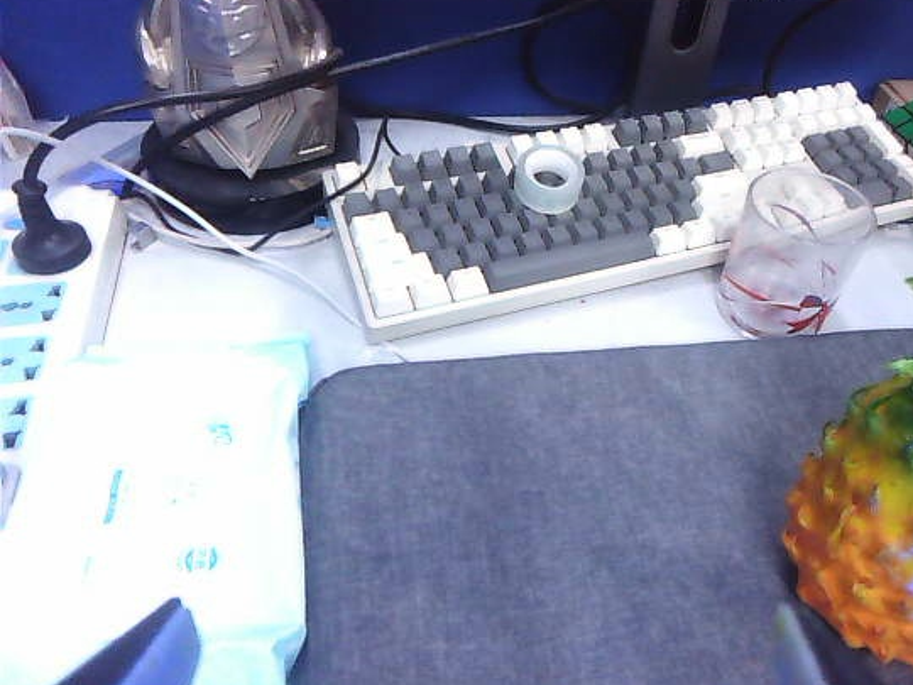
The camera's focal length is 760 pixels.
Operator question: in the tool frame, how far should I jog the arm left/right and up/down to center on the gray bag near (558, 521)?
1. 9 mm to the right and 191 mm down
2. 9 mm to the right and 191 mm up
1
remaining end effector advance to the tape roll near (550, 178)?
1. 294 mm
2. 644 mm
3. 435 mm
3
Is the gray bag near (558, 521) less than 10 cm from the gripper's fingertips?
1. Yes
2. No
2
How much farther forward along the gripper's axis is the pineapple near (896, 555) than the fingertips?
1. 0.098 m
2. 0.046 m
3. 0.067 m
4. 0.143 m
4
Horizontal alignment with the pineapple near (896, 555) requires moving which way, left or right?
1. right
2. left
1
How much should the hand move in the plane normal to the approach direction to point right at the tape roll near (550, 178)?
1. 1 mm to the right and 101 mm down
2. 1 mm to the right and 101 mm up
1
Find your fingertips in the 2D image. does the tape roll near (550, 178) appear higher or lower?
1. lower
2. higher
2
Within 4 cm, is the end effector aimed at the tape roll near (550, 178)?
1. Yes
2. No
2
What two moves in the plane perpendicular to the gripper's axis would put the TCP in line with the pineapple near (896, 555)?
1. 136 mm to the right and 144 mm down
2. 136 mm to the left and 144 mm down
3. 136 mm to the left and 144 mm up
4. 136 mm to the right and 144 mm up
1
